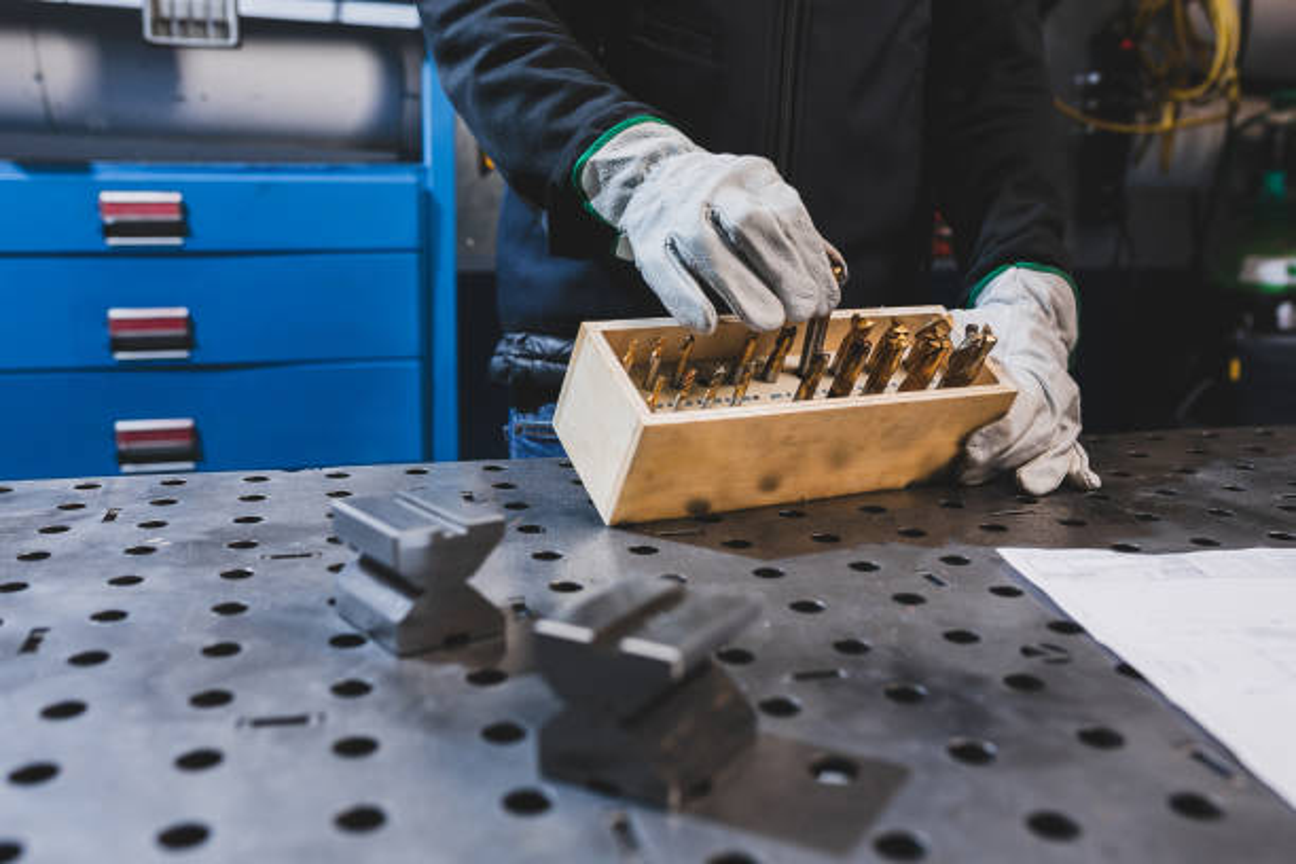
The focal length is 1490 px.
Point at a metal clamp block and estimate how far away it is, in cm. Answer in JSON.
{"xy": [644, 691], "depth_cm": 55.0}
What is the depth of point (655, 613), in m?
0.575
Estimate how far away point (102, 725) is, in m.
0.592
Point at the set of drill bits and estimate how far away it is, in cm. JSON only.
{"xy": [841, 367], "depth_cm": 88.5}
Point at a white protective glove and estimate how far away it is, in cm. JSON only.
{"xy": [710, 229], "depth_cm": 83.0}
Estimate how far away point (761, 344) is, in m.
0.914
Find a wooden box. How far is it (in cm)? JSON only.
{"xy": [750, 430], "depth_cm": 80.4}
